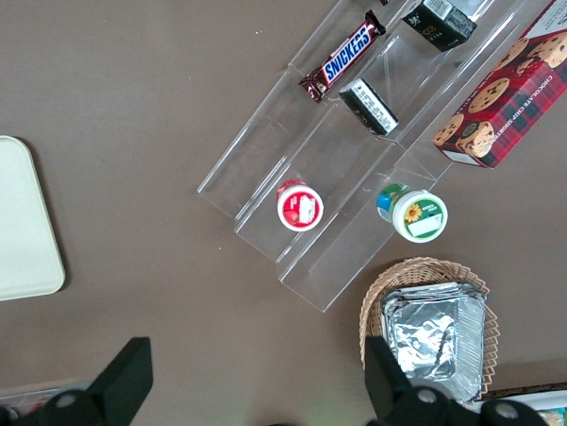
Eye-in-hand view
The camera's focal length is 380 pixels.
the spot at 275,10-to-spot at 143,304 depth gap - 9.5 centimetres.
estimated depth of the spot at 284,277 - 56.7 centimetres.
Euclidean the spot at 143,304–the spot at 275,10 - 51.1 centimetres.
the spot at 211,401 z distance from camera - 68.4 centimetres.
Euclidean the spot at 211,401–the spot at 284,277 - 30.2 centimetres.
